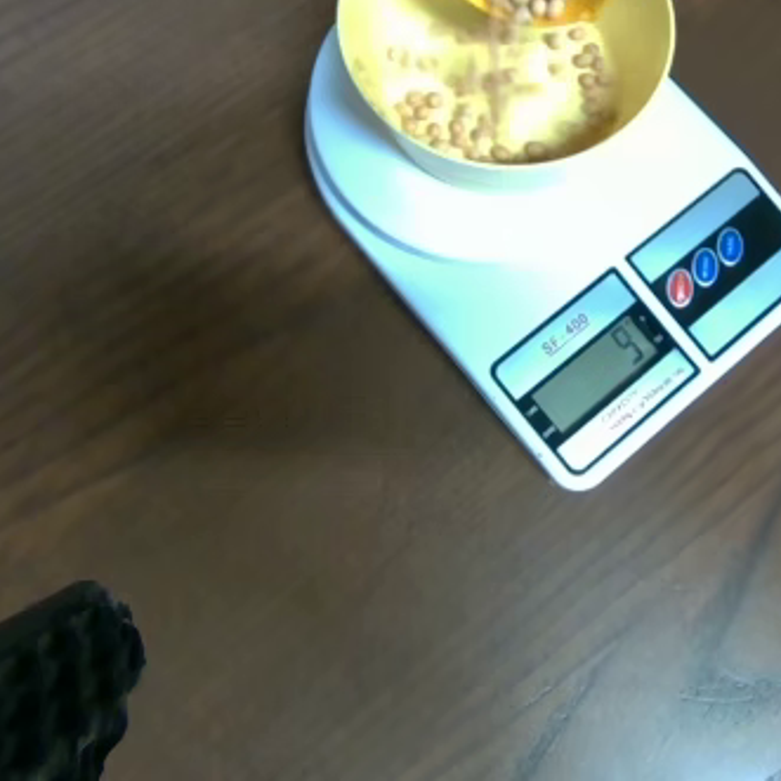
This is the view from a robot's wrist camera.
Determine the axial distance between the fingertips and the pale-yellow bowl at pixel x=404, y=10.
26 cm
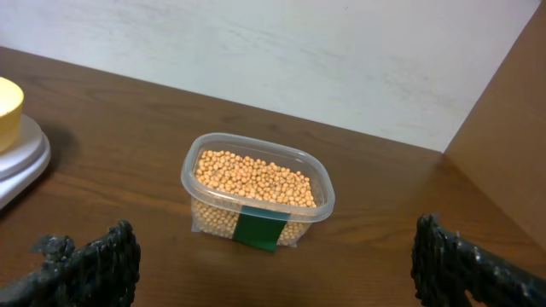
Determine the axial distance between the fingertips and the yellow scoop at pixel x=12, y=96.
19 cm
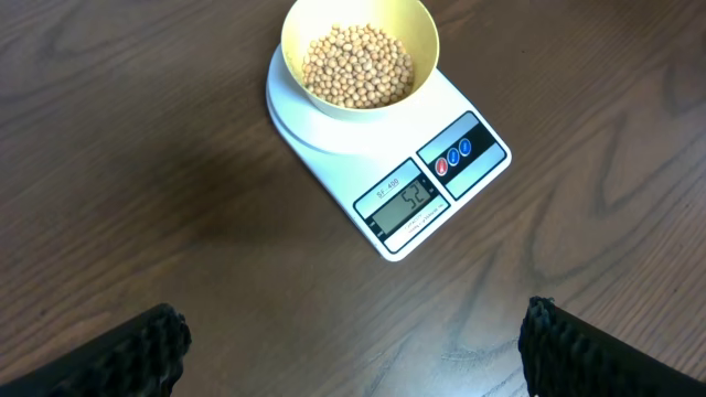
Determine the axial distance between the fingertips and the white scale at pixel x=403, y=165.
22 cm
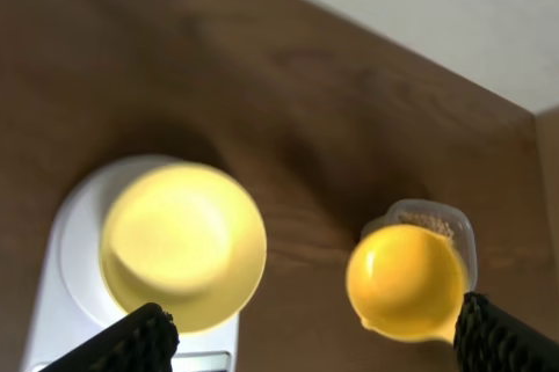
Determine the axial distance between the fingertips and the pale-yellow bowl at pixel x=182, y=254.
18 cm
